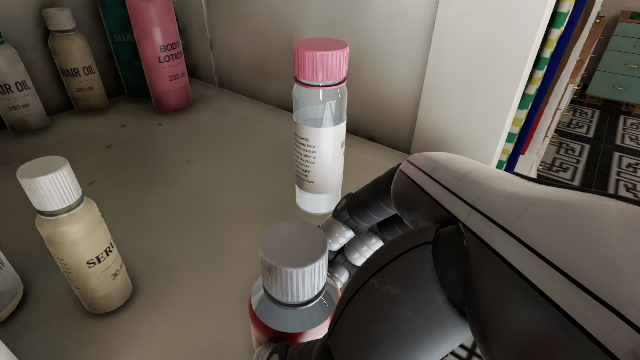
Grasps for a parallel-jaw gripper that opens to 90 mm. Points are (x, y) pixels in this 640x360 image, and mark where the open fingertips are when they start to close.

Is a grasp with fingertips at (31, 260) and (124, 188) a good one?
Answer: Yes

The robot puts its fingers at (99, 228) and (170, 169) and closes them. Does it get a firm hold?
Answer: No

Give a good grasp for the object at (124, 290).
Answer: [[12, 237], [117, 197]]

